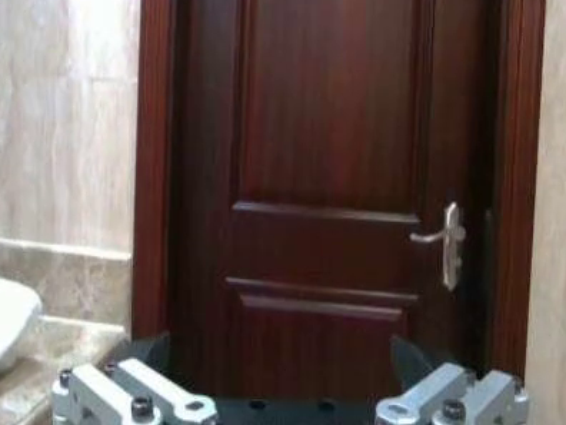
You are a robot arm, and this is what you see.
How far off is the spot at pixel <117, 163> from whoever took this picture, in m? Digits only. 1.03
please estimate depth for the spot at pixel <556, 221>
Use m. Digits only. 0.99
Find the depth of the spot at pixel <326, 294>. Use m. Digits only. 1.13
Tell me the distance from the camera to the spot at pixel <113, 199>. Use m. Digits only. 1.04
If I'm looking through this camera, how far away is the spot at pixel <232, 341>, in m? Digits only. 1.14
At what distance from the camera does the spot at pixel <480, 90> appear, in m? Digits only. 1.09
distance camera the spot at pixel <545, 392>
Use m. Digits only. 1.01
